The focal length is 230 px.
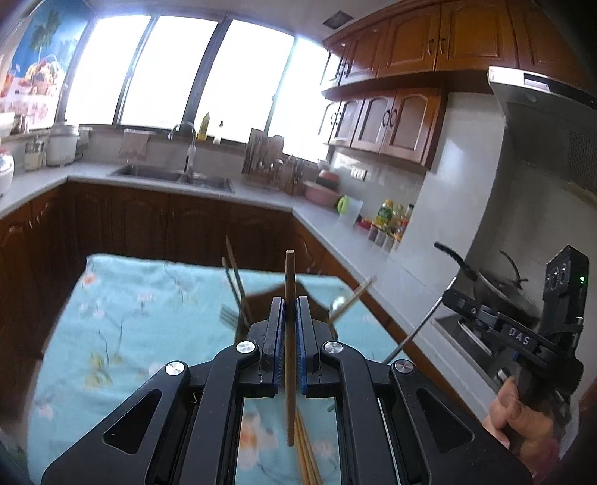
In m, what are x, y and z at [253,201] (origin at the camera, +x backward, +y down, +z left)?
(-1.284, -0.248, 0.194)

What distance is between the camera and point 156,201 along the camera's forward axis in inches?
42.97

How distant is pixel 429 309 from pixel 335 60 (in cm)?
178.9

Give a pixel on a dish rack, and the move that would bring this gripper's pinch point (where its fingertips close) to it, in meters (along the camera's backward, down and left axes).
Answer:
[269, 164], offset (-1.434, -0.604, 0.128)

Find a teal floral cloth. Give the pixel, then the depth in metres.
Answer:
[142, 321], 0.370 metres

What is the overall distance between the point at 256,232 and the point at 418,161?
0.969 m

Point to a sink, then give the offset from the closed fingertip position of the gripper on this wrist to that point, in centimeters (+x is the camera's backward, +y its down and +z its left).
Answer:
(175,174), offset (-126.4, -52.0, 76.1)

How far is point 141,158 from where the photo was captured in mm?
1378

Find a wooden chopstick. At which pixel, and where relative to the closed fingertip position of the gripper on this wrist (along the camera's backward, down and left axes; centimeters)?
[289,276], offset (0.9, -1.8, -0.2)

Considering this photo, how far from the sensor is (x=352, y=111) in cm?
133.4

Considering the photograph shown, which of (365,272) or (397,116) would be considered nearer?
(365,272)

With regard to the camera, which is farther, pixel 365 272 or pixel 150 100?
pixel 150 100

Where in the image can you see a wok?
(496,287)

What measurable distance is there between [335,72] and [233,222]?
4.391 ft

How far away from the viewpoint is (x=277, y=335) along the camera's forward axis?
0.087m

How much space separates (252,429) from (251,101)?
2039mm

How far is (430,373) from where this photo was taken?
43.0cm

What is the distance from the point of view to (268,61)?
4.972ft

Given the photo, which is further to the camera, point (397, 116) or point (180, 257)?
point (180, 257)

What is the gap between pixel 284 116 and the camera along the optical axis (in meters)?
1.786

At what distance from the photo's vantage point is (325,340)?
8.5cm

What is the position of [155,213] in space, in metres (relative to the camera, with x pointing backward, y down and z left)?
(-1.120, -0.174, 0.727)
